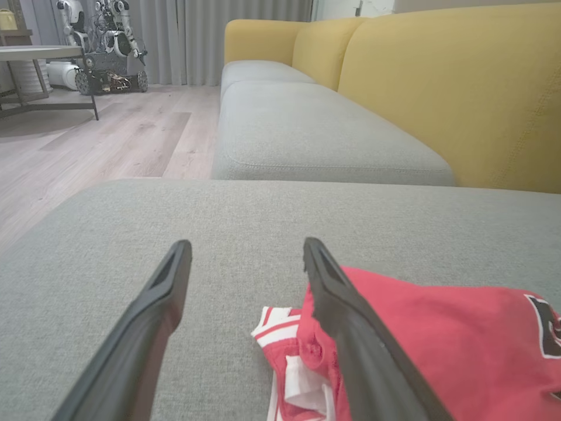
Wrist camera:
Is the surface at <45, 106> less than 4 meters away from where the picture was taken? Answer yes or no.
yes

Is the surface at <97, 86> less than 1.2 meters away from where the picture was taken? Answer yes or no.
no

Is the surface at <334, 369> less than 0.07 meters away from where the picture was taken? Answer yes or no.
no

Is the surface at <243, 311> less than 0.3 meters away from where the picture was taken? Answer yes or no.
yes

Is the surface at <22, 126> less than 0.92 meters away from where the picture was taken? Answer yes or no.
no

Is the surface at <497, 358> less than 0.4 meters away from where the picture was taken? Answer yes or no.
yes

